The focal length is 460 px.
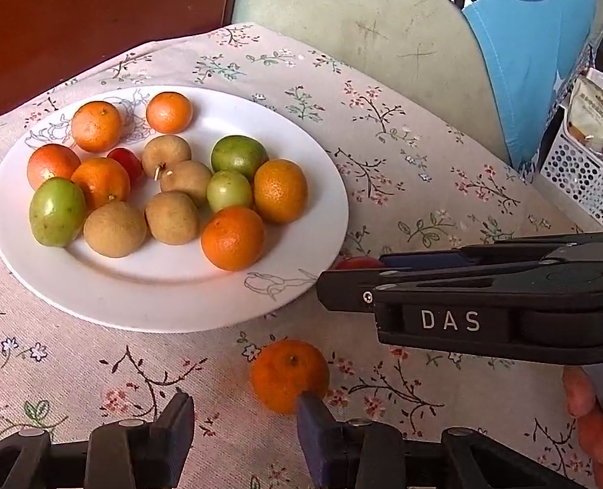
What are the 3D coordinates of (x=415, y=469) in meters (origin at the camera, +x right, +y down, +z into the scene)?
(0.026, 0.048, 0.089)

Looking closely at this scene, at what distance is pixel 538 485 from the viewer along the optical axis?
68 millimetres

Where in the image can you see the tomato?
(359, 263)

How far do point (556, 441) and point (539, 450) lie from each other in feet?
0.06

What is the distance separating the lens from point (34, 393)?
0.16 m

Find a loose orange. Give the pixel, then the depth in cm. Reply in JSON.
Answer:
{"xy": [289, 376], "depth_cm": 17.4}

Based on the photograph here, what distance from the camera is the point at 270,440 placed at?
0.575ft

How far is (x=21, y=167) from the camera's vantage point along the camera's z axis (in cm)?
22.6

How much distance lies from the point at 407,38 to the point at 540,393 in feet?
0.99

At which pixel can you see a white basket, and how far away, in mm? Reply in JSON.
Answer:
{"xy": [601, 183], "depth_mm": 1028}

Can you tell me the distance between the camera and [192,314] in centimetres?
19.3

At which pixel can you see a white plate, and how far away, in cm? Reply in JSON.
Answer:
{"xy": [325, 202], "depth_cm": 26.3}

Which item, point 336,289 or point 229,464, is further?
point 336,289

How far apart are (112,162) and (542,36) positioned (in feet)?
1.06

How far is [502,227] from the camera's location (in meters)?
0.31

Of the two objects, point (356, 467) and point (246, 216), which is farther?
point (246, 216)

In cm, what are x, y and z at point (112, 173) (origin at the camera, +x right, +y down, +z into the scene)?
(-9.3, -3.7, 21.2)

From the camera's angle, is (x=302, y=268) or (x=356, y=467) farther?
(x=302, y=268)

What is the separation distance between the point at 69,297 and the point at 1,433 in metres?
0.07

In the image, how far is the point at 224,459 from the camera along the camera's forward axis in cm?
16.5

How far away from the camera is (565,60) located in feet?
1.00
